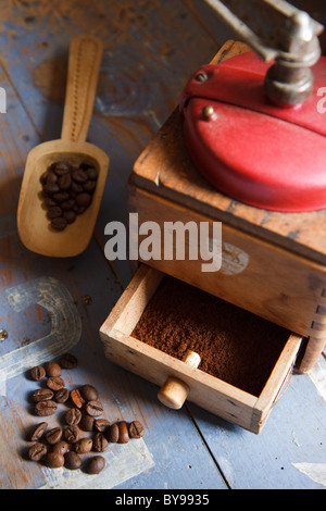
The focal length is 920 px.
<question>I need the width of the pile of coffee beans at 73,422. A rough figure will do. Tell me briefly.</question>
<answer>3 inches, roughly.</answer>
<question>Give me the longest visible dimension of the grinder drawer at 211,337. A rough figure will do. Tell me briefly.</question>
<answer>Estimated 4 inches.</answer>
<question>How wide does the wooden scoop measure? A rough figure will do. Tell me briefly.</question>
<answer>Approximately 2 inches.</answer>
